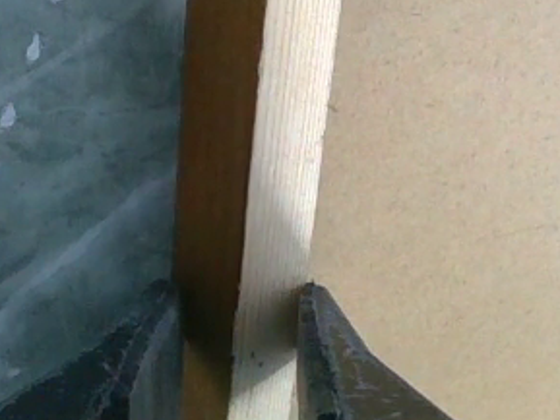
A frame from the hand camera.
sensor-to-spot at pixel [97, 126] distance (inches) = 5.2
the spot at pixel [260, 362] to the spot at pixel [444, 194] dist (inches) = 2.4
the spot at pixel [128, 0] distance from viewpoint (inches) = 5.0
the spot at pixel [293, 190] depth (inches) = 5.4
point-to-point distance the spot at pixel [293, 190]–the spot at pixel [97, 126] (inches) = 1.3
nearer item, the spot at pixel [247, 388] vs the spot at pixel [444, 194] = spot at pixel [247, 388]
